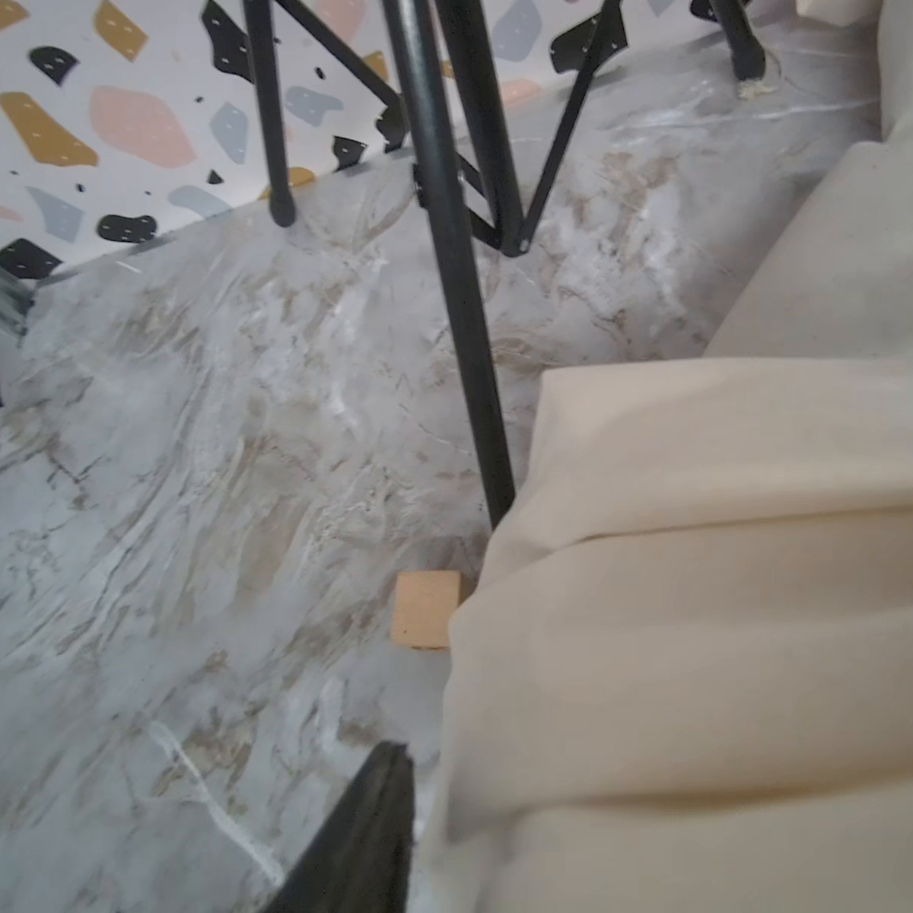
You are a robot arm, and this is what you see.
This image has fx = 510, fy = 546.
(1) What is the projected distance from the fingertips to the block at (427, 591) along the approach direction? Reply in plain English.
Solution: Looking down the gripper's axis, the fingertips are behind the block at (427, 591) by 121 millimeters.
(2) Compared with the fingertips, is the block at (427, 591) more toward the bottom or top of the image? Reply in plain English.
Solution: The block at (427, 591) is nearer the top of the image than the fingertips.
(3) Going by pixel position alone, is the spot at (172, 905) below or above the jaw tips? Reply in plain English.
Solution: In the shot, the spot at (172, 905) is below the jaw tips.
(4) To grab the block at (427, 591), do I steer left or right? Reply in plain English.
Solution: Measured against the claw, the block at (427, 591) lies left.
